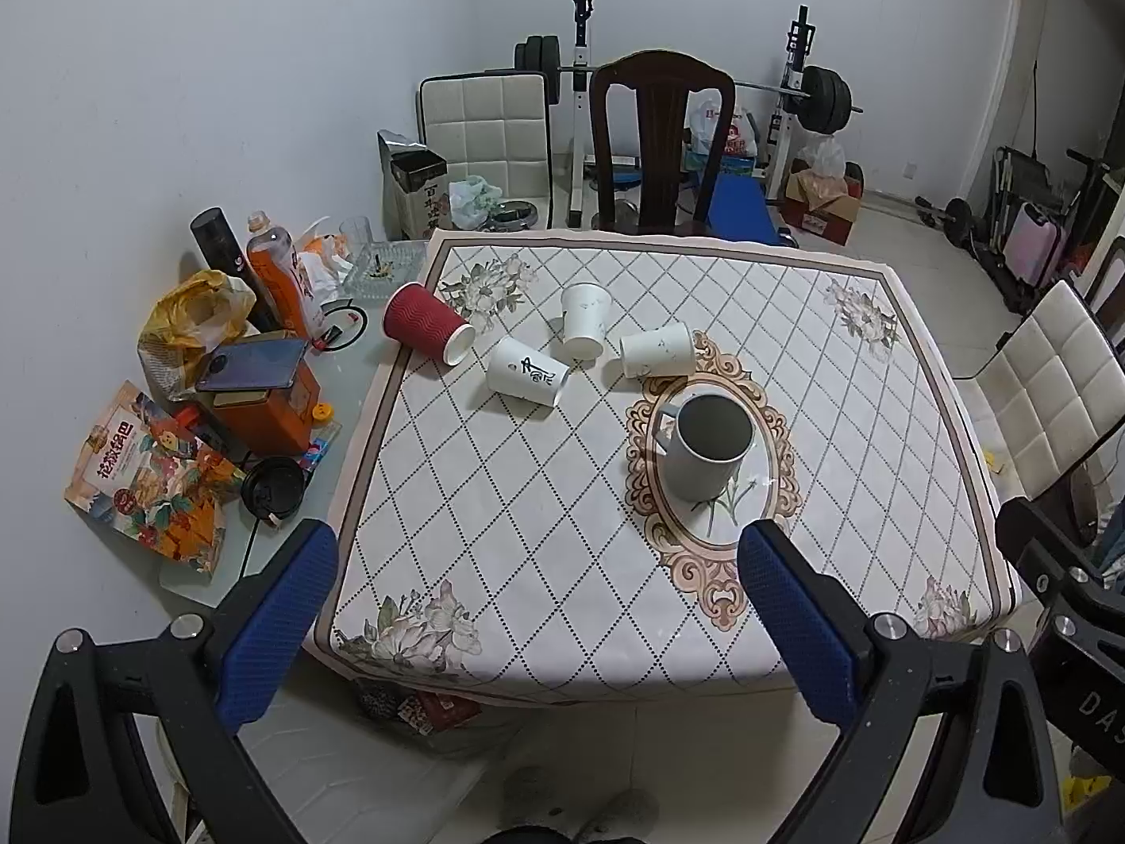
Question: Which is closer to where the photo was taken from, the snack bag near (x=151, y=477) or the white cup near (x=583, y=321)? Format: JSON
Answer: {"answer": "snack bag"}

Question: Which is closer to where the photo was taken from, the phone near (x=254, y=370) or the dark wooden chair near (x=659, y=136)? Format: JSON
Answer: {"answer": "phone"}

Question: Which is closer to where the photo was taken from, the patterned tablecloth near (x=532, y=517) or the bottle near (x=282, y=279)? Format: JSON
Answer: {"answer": "patterned tablecloth"}

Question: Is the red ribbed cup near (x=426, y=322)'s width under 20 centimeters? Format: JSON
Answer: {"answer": true}

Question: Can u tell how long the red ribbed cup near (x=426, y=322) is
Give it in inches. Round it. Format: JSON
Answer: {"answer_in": 5}

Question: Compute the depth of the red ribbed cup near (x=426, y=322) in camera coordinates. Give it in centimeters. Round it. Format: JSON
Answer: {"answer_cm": 63}

